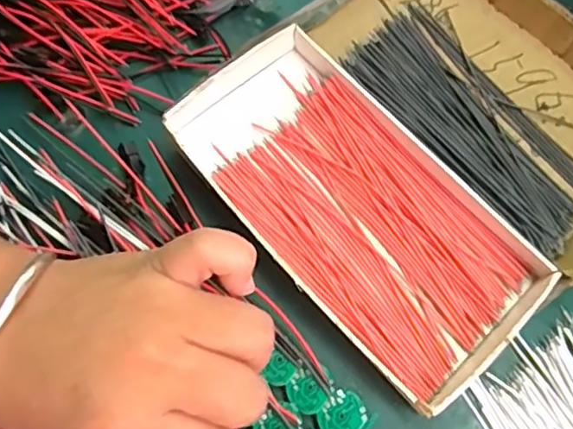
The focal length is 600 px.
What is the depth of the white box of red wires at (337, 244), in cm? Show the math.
Endpoints: (218, 72), (500, 354)
True span ~ 20.0 cm
Apparent span = sqrt((500 - 218)**2 + (354 - 72)**2) = 399 px
Distance = focal length * true span / apparent span = 600 * 20.0 / 399 = 30.1 cm
